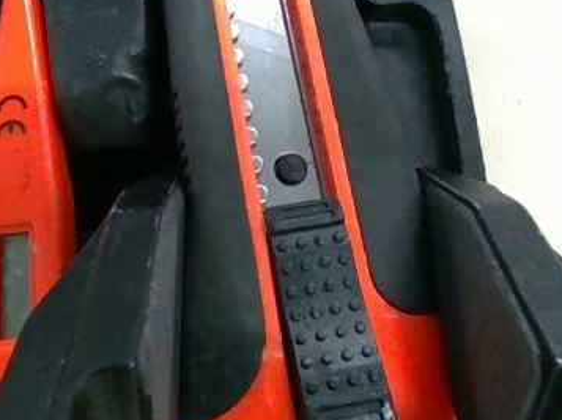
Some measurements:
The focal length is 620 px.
* **the small orange screwdriver @ (x=5, y=252) distance to camera (m):** 0.095
* **how much farther the spot at (x=515, y=178) is than the knife @ (x=266, y=123) (m):** 0.025
* **distance camera to the spot at (x=465, y=104) (m):** 0.104
* **true distance the spot at (x=402, y=186) to the small orange screwdriver @ (x=5, y=252) (m):** 0.063
* **Euclidean distance the spot at (x=232, y=378) to the knife @ (x=266, y=123) (m):** 0.040
* **distance from the spot at (x=70, y=228) to the spot at (x=465, y=104) (m):** 0.068
* **the spot at (x=402, y=186) z-depth (m):** 0.099
* **the spot at (x=70, y=228) distance from lens (m):** 0.100
